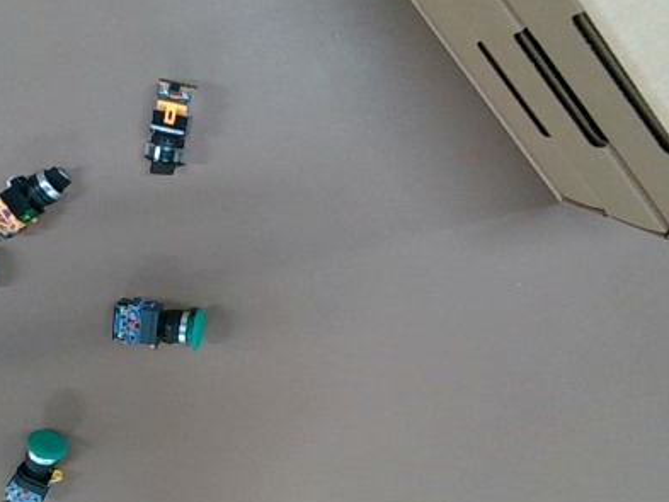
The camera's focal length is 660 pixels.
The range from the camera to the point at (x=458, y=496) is 663 mm.
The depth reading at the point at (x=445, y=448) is 650 mm.
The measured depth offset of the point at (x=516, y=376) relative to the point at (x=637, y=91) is 303 mm.
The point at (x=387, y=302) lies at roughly 612 mm from the camera.
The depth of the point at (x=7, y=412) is 599 mm.
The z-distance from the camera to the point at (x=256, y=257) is 591 mm.
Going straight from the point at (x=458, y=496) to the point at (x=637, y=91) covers 460 mm.
